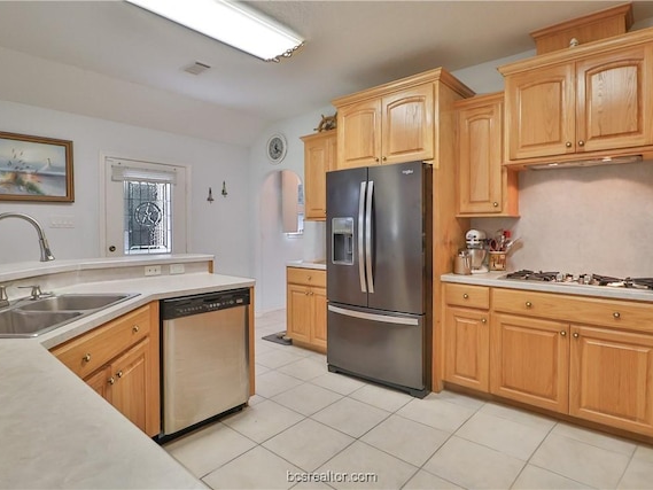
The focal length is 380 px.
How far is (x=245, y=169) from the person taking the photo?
534 cm

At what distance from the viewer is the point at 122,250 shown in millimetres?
4196

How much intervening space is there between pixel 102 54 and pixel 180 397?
278 cm

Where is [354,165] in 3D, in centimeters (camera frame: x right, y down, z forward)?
(24, -69, 329)

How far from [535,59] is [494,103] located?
1.24 feet

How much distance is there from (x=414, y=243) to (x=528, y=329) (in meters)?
0.92

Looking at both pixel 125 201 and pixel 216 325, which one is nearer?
pixel 216 325

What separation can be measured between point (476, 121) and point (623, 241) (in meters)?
1.31

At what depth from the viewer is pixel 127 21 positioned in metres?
2.58

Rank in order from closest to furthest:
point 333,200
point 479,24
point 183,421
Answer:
point 183,421 → point 479,24 → point 333,200

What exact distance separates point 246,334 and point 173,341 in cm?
49

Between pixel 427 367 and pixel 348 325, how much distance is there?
0.70 metres

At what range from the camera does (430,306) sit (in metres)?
2.83

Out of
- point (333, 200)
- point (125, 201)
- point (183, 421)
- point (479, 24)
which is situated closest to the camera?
point (183, 421)

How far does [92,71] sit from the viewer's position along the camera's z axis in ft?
11.5

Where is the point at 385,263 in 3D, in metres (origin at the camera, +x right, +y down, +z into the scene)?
(0.45, 0.14, 2.89)

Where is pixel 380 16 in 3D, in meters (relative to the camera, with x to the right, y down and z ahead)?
(0.35, -1.50, 2.49)

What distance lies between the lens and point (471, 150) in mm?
2908

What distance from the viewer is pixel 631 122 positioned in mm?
2192

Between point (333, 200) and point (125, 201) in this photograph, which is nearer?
point (333, 200)

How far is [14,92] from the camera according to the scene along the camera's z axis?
3.39m

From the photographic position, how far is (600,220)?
105 inches

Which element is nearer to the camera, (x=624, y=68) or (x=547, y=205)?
(x=624, y=68)
